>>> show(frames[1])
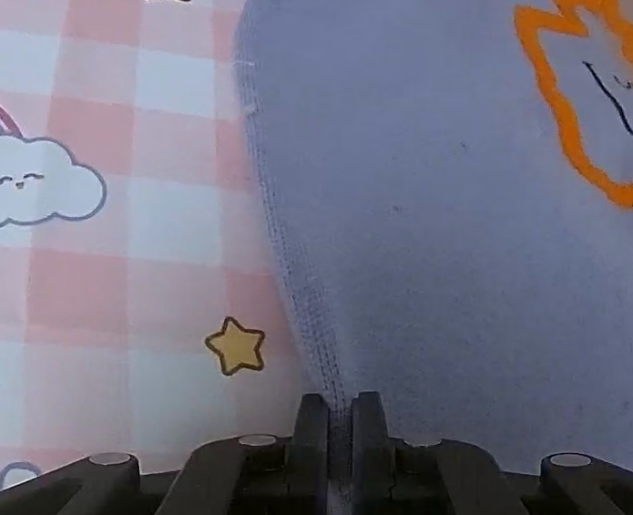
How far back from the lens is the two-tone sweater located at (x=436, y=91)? 24.3 cm
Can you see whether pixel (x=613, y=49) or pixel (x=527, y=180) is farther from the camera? pixel (x=613, y=49)
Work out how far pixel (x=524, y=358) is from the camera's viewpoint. 19.3 cm
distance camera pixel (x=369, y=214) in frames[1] 20.2 cm
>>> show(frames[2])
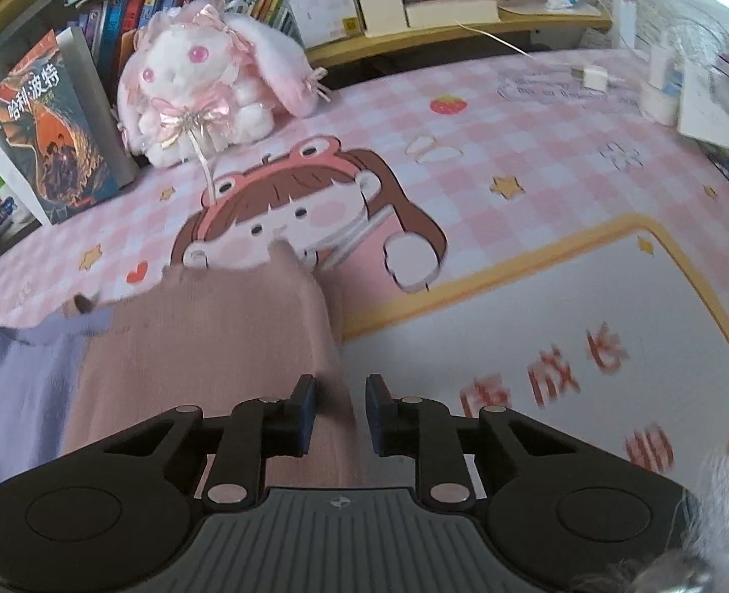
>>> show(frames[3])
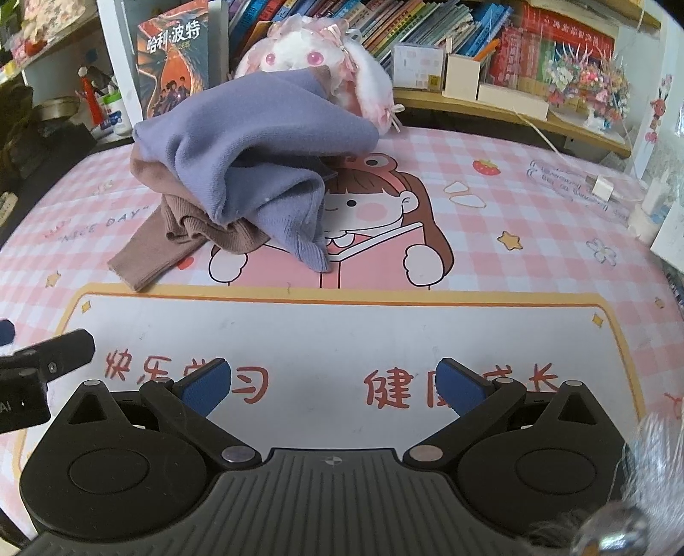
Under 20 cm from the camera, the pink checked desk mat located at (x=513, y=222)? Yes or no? no
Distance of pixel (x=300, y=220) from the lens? 24.2 cm
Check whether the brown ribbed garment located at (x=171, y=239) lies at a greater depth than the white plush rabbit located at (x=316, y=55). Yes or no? no
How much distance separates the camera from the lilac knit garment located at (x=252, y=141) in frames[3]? 21.6 cm
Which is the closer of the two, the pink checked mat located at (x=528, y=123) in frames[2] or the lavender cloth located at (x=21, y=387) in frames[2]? the lavender cloth
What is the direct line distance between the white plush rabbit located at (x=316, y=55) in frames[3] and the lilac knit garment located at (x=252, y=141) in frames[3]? 19.5 cm
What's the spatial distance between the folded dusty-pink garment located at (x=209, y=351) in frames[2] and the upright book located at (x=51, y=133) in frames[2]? 38.6 cm
